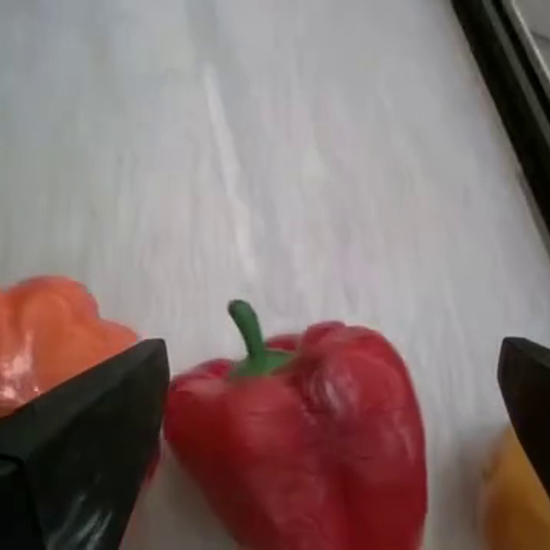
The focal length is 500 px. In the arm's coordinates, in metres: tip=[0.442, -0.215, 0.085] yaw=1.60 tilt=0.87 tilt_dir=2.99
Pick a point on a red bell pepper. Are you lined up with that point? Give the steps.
Red bell pepper: pixel (306, 428)
Where the gripper would land if it went straight down: (317, 381)
Gap right in the image ~ -0.001 m
Gap up in the image ~ -0.011 m
Image right, in the arm's axes = (cos(yaw), sin(yaw)) = (cos(1.60), sin(1.60)) = (-0.029, 1.000)
Image up, in the arm's axes = (-sin(yaw), cos(yaw)) = (-1.000, -0.029)
Move = gap right * image right + gap up * image up = -0.001 * (-0.029, 1.000) + (-0.011) * (-1.000, -0.029) = (0.011, -0.001) m
New position = tip + move = (0.442, -0.215) + (0.011, -0.001) = (0.453, -0.216) m
Length of the move = sqrt(0.011**2 + (-0.001)**2) = 0.011 m
Lined up (within 0.02 m)? 0.011 < 0.02, so yes
